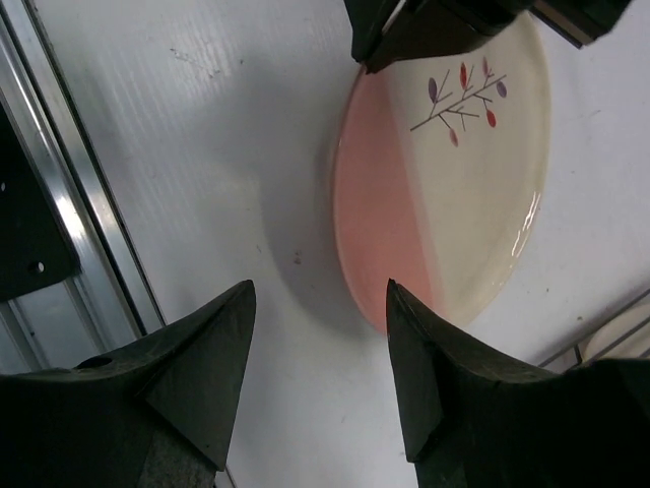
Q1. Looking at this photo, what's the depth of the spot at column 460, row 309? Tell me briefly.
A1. 29.6 centimeters or so.

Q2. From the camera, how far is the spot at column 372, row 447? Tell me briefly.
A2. Around 27.6 centimeters.

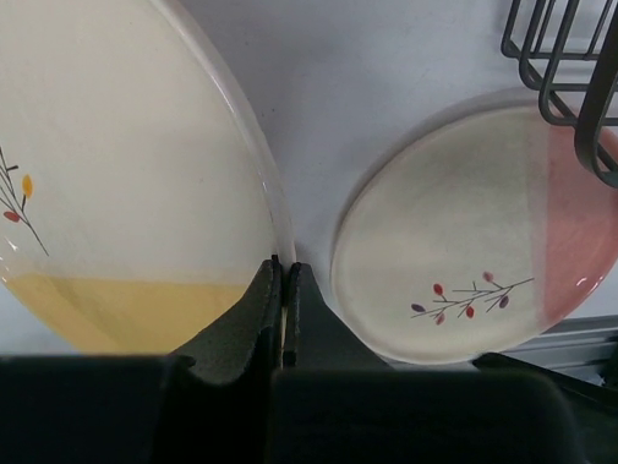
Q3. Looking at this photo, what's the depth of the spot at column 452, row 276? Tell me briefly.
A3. 33.3 centimeters or so.

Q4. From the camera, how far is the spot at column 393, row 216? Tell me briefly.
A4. Around 29.5 centimeters.

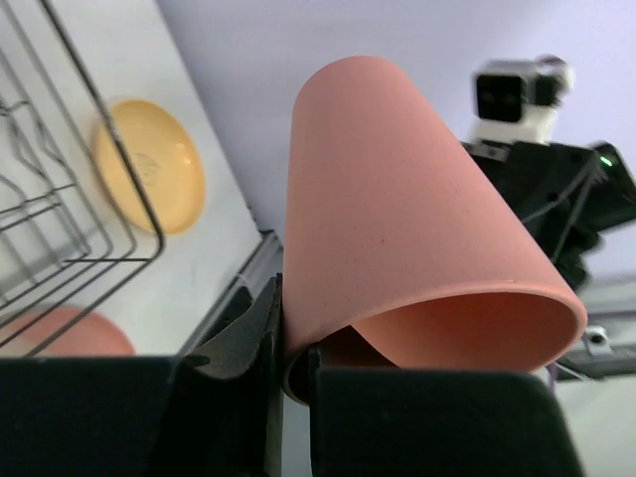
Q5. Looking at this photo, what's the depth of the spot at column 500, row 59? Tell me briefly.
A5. 61.0 centimeters or so.

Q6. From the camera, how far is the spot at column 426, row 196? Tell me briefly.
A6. Around 9.8 centimeters.

